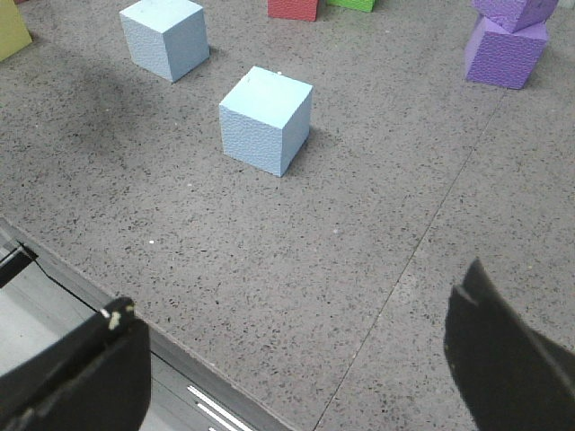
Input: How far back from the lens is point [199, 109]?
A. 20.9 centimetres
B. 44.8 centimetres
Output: B. 44.8 centimetres
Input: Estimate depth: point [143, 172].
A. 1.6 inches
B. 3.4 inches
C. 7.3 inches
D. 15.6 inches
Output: D. 15.6 inches
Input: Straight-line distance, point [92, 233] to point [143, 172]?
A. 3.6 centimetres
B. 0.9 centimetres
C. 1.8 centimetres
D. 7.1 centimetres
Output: D. 7.1 centimetres
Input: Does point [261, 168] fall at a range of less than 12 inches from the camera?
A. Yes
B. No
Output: B. No
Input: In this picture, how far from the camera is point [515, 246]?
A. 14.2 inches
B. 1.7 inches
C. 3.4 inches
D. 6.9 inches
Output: A. 14.2 inches
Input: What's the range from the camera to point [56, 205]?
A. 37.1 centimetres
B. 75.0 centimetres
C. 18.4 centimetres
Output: A. 37.1 centimetres
